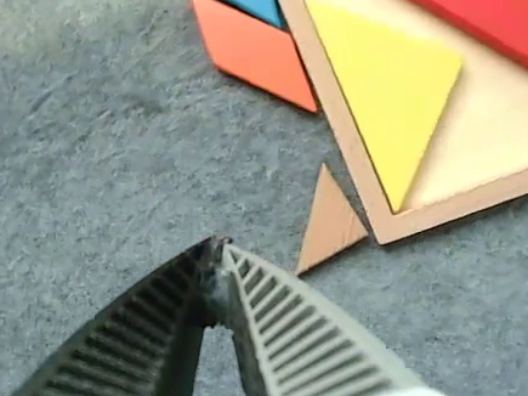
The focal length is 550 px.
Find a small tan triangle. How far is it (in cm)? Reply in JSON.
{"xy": [335, 227], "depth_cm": 22.0}
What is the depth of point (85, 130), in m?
0.25
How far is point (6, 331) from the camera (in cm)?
24.8
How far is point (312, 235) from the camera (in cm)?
22.1
